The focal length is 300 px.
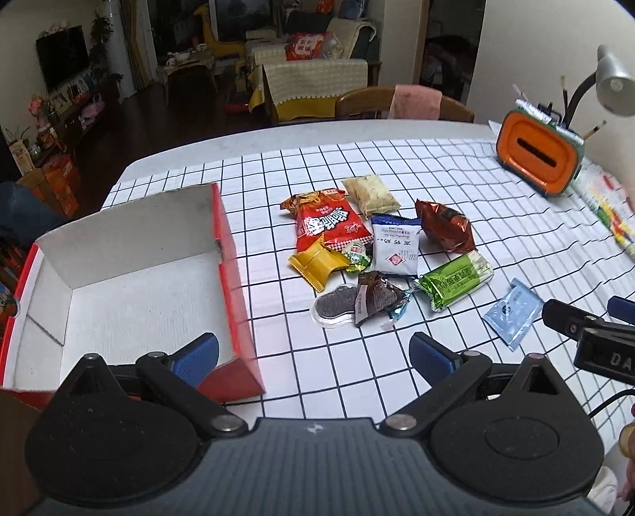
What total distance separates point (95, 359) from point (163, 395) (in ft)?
0.11

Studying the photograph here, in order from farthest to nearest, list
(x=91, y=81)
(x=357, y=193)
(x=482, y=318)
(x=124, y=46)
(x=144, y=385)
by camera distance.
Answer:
(x=124, y=46)
(x=91, y=81)
(x=357, y=193)
(x=482, y=318)
(x=144, y=385)

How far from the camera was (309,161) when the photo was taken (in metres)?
0.53

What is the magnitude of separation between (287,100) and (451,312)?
192.9 cm

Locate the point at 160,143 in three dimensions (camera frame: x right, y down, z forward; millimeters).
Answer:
(-1302, -1031, 2125)

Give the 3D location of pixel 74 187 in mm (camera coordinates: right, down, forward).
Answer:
(-1910, -620, 1733)

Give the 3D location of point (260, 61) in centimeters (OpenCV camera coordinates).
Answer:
(-46.9, -175.6, 210.1)

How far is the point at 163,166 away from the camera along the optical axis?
0.55m

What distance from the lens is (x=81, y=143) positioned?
237.9cm

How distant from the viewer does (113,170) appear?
191.2cm

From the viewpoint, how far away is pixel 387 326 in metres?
0.32

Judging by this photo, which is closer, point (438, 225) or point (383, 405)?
point (383, 405)

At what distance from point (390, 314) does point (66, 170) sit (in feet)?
8.33

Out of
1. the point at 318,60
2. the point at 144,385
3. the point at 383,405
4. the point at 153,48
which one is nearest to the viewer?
the point at 144,385

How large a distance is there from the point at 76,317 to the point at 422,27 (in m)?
2.50

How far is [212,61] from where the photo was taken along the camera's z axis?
268.7 centimetres

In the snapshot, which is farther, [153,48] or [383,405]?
[153,48]

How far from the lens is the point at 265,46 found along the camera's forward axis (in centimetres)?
219.5

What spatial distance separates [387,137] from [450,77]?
314.3cm

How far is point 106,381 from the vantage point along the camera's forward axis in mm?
68

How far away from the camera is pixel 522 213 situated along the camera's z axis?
0.45m

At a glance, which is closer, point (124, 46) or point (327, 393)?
point (327, 393)

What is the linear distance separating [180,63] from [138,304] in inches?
132.26
